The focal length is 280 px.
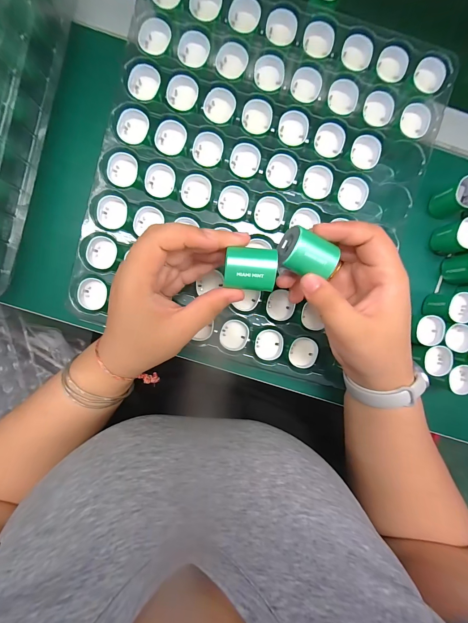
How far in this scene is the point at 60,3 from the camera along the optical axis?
0.244 metres

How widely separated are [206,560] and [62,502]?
9.7 centimetres

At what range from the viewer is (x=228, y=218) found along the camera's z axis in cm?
27.5

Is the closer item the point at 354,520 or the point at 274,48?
the point at 354,520

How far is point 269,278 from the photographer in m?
0.201

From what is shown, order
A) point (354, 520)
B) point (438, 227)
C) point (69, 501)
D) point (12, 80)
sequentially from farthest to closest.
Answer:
point (438, 227) > point (12, 80) > point (354, 520) > point (69, 501)

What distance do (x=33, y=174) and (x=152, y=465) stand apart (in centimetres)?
27.7

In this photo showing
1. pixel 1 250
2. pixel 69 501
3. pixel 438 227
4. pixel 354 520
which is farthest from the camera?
pixel 438 227

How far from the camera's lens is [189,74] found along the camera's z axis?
266mm

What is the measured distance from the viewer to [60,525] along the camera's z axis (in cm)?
15.7

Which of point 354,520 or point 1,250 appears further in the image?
point 1,250

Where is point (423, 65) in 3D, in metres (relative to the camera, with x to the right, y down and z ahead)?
(0.177, -0.230, 0.293)

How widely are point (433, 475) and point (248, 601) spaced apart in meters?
0.201

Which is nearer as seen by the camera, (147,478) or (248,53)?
(147,478)

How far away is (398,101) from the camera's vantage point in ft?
0.912

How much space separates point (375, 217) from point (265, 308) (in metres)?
0.163

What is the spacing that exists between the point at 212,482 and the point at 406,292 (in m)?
0.190

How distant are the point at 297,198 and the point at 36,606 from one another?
0.330m

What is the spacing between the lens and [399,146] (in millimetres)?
304

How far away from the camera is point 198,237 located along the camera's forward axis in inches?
7.07

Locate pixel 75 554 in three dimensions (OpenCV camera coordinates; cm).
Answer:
(-8.9, 13.6, 14.5)

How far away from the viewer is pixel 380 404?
239mm

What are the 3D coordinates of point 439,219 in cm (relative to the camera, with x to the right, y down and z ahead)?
(21.6, -9.5, 32.1)
